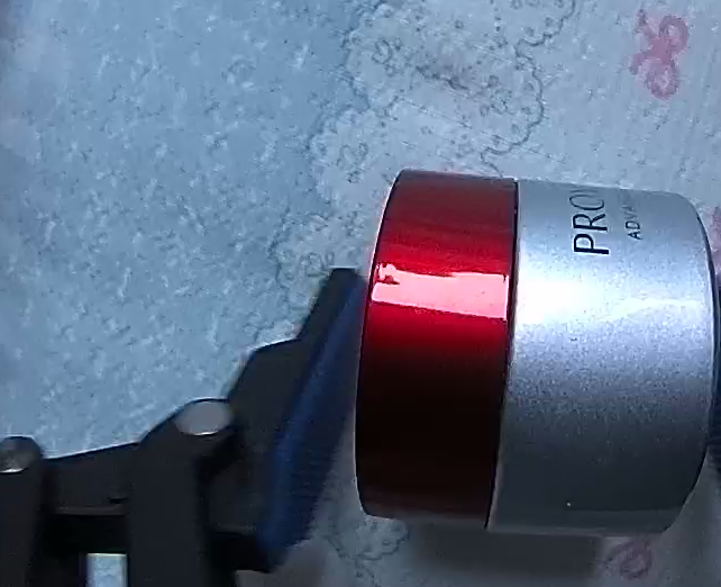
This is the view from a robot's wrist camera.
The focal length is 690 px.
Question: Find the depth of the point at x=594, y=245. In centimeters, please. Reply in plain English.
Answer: Approximately 7.9 cm.

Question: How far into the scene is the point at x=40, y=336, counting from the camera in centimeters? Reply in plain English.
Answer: Approximately 13.4 cm.

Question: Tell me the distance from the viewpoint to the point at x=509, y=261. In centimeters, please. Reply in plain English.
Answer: 8.0 cm or so.

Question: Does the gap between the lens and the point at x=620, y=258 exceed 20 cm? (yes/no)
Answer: No

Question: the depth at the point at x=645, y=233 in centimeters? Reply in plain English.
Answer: 8.0 cm.

